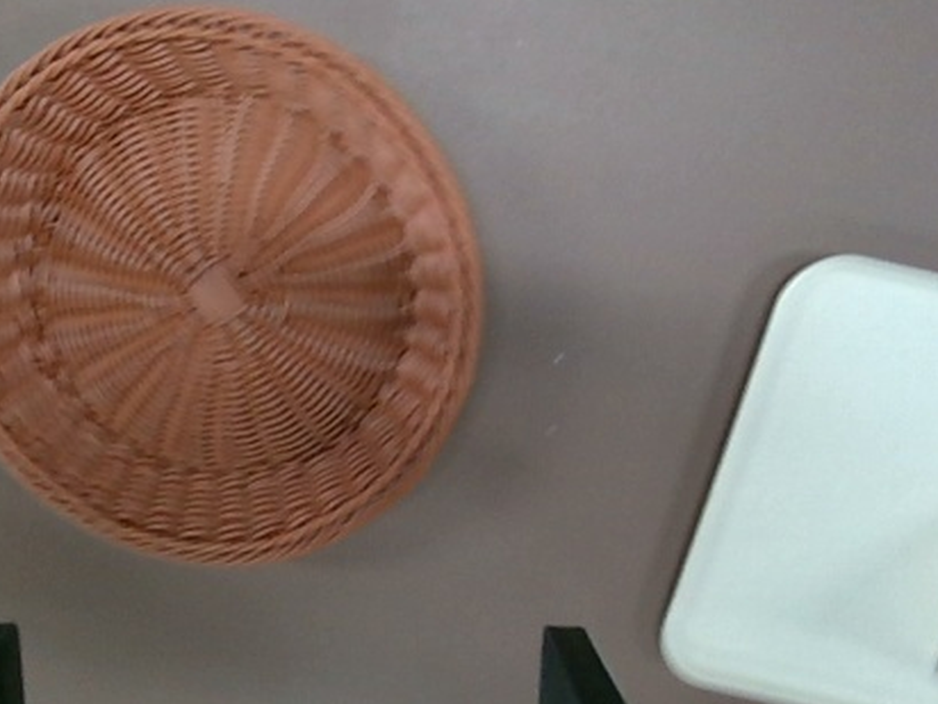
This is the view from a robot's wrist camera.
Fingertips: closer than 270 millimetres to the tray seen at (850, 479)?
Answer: nope
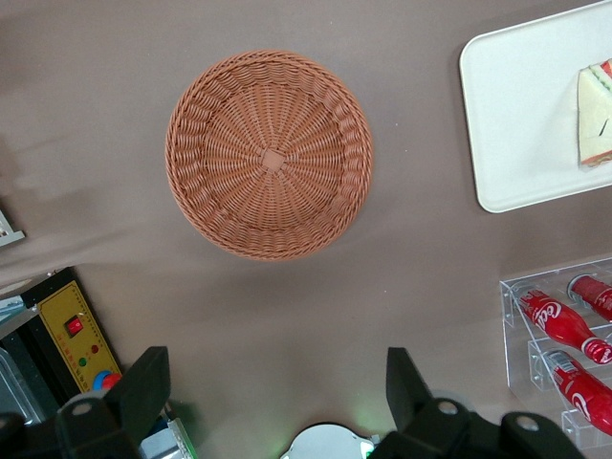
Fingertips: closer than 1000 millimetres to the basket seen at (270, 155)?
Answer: yep
